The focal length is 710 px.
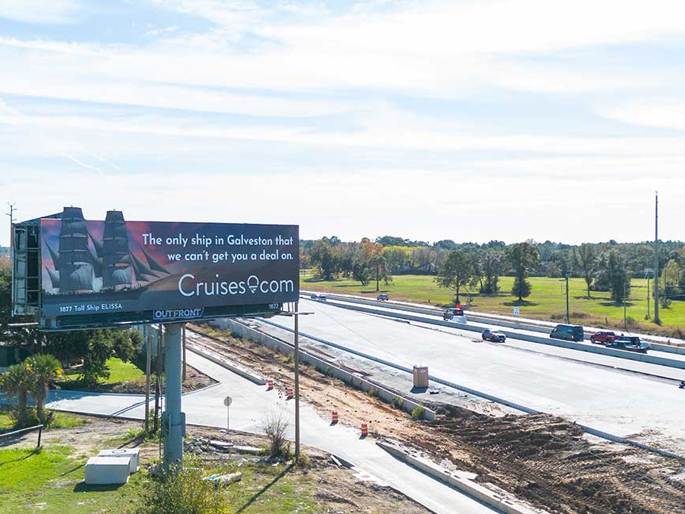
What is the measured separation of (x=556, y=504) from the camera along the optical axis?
79.1 feet

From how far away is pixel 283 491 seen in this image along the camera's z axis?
23.2m

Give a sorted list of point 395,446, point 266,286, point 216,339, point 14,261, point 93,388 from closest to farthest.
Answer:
point 14,261 < point 266,286 < point 395,446 < point 93,388 < point 216,339

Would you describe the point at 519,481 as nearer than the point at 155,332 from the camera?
Yes

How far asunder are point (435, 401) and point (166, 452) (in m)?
20.0

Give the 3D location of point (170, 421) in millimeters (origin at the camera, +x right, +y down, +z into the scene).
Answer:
(-5682, 5420, 23138)

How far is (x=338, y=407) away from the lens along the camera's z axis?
38.3 meters

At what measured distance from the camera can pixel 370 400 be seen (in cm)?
4098

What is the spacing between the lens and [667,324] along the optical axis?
79.1 m

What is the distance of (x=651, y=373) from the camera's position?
155ft

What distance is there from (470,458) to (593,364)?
25148 mm

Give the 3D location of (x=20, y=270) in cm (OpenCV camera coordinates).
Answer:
(-946, 39, 2053)

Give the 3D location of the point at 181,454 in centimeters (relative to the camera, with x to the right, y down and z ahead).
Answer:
(-533, 654, 2333)

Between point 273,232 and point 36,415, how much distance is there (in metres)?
15.3

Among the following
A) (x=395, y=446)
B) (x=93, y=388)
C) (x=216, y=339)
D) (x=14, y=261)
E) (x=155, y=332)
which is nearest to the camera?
(x=14, y=261)

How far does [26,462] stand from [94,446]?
325cm

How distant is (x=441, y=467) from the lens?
27.1 metres

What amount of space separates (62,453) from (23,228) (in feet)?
35.1

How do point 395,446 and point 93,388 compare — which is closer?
point 395,446

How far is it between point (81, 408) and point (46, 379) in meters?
6.19

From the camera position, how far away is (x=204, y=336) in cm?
7204

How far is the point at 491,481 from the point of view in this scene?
86.6 ft
